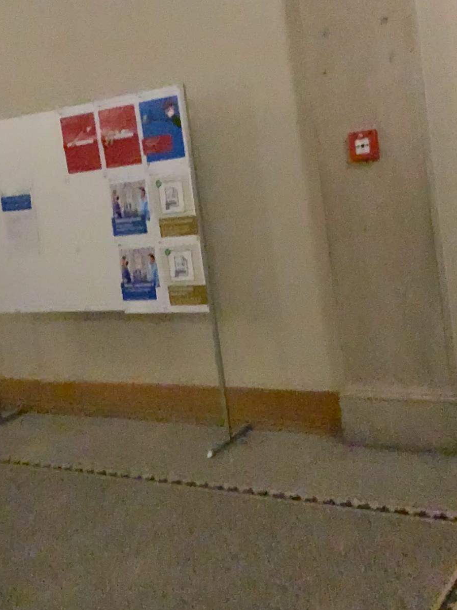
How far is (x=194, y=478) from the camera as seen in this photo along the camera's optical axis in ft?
13.1

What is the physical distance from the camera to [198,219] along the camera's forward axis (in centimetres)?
439

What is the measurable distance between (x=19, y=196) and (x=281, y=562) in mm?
2797

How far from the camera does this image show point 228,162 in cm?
437

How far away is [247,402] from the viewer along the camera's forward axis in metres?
4.63

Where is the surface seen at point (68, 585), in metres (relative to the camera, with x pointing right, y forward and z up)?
(-0.60, 3.12, -1.04)

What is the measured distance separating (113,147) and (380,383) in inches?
75.3

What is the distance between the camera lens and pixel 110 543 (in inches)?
135

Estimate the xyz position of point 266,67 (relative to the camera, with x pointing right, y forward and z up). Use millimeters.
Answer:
(198, 4118, 1237)

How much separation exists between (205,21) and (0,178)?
1.61 meters

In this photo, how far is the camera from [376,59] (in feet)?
12.1

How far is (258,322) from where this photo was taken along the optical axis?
4498 mm

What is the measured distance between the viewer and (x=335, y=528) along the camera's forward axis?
3.30 metres

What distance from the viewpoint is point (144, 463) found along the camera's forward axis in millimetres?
4291

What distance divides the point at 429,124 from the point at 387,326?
98cm

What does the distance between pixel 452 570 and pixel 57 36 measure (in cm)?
362

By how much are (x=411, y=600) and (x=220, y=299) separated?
7.26 ft

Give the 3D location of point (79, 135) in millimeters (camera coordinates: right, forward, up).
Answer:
(-850, 4534, 962)
